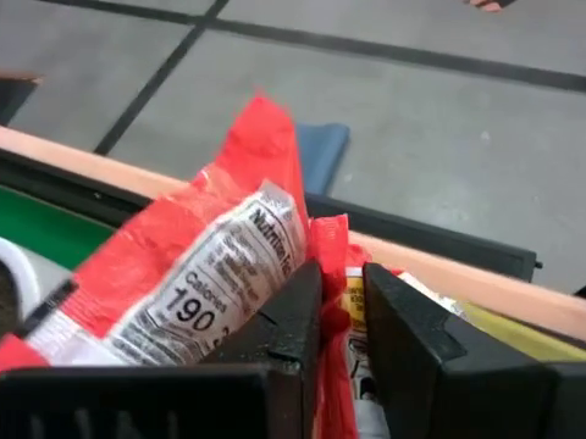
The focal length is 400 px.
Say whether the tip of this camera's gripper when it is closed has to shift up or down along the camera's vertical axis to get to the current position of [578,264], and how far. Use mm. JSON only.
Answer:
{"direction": "down", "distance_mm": 89}

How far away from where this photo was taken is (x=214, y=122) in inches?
53.33

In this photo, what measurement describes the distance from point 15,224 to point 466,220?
1011mm

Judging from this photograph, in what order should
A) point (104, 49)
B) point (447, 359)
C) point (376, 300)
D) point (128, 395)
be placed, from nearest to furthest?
point (128, 395) < point (447, 359) < point (376, 300) < point (104, 49)

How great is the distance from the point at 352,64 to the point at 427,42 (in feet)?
0.881

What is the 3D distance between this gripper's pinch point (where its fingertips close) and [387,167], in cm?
109.1

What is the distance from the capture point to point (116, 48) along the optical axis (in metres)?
1.636

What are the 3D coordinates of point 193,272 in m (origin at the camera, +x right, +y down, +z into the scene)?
(-0.019, 0.010, 0.079)

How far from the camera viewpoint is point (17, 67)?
170.8 cm

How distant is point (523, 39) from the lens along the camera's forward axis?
127.1 cm

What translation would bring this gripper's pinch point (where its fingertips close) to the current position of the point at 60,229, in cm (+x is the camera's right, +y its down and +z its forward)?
(-14.4, -1.3, 11.7)

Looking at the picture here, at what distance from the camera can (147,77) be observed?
59.99 inches

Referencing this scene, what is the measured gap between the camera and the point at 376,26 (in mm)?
1418

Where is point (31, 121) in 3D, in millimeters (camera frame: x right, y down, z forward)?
(-978, -368, 1538)

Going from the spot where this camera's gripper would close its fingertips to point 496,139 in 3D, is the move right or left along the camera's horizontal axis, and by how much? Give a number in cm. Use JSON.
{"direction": "right", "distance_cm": 56.9}

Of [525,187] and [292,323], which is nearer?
[292,323]

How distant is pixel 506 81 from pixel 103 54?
1501 mm

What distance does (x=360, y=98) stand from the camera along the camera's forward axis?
4.229 feet

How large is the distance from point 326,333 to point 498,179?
44.72 inches

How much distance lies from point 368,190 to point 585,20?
94.4cm

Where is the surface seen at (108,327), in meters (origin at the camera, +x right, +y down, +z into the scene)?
(-0.035, 0.020, 0.077)

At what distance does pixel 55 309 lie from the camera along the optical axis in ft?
0.258

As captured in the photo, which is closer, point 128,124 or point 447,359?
point 447,359

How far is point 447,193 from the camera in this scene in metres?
1.081

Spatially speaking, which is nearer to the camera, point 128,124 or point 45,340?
point 45,340

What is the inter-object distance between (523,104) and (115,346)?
1350mm

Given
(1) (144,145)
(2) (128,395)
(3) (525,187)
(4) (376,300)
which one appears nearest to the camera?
(2) (128,395)
